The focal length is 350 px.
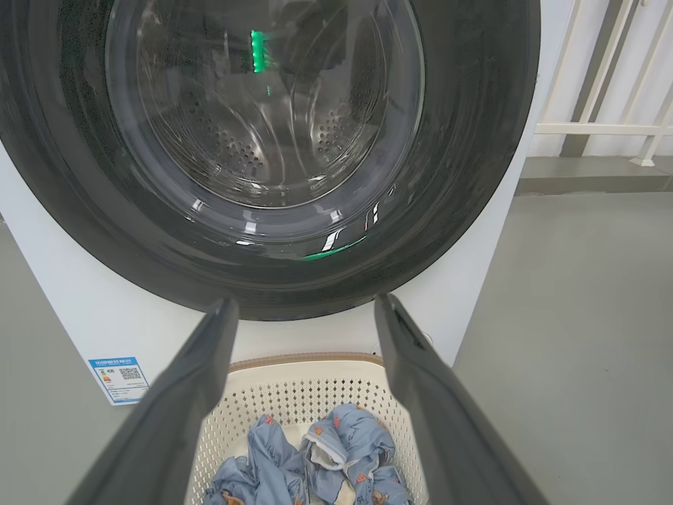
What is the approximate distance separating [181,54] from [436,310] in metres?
0.457

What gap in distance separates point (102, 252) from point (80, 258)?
0.052 meters

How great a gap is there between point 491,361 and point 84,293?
0.664 m

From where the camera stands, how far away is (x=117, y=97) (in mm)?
302

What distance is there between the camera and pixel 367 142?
1.304ft

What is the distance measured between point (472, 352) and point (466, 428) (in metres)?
0.672

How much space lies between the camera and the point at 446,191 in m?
0.368

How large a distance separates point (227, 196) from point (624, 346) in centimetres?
80.2

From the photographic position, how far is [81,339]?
43.7 cm

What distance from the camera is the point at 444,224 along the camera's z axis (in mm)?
386

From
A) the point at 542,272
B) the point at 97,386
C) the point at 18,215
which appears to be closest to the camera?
the point at 18,215

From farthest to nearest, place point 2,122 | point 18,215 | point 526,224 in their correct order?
point 526,224
point 18,215
point 2,122

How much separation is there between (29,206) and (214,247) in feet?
0.624

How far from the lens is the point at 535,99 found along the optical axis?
1.209 feet

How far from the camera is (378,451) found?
0.462 m

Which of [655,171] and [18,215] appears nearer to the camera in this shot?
[18,215]

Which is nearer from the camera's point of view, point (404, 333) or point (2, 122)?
point (404, 333)

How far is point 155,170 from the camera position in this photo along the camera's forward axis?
35.0cm

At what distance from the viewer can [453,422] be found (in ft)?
0.229

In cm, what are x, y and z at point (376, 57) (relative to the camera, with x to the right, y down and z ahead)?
(3.9, -19.1, 33.7)

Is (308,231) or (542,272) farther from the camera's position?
(542,272)

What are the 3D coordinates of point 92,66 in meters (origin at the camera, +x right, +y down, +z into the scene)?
(-0.207, -0.159, 0.273)

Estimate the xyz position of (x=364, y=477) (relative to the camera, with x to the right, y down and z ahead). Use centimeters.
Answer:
(3.4, 27.3, 42.3)
